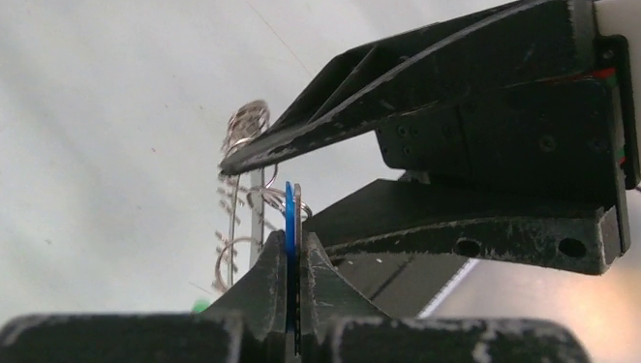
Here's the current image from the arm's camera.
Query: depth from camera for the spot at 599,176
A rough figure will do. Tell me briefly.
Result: Relative to the camera, the spot at 599,176 sits at a depth of 13 centimetres.
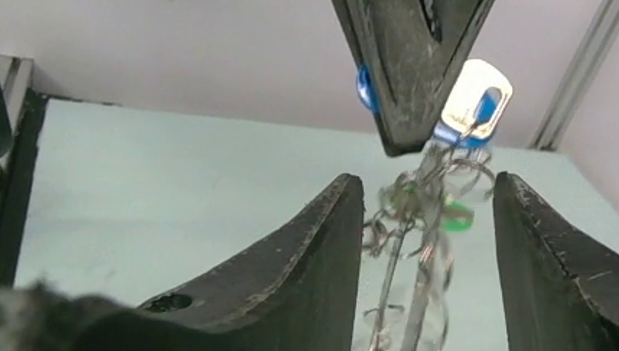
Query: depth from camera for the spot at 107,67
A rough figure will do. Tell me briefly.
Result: Relative to the camera, the spot at 107,67 sits at a depth of 77 centimetres.
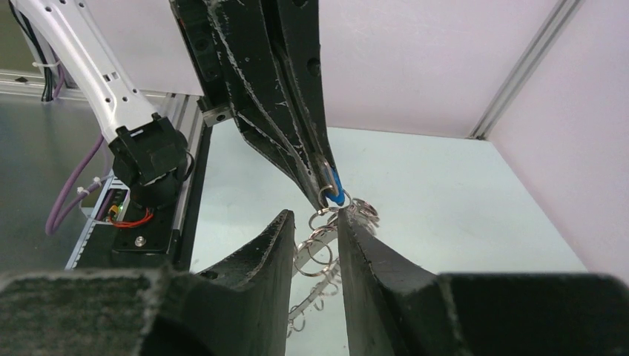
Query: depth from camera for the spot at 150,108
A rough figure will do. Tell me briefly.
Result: Relative to the camera, the spot at 150,108 sits at a depth of 41 centimetres.
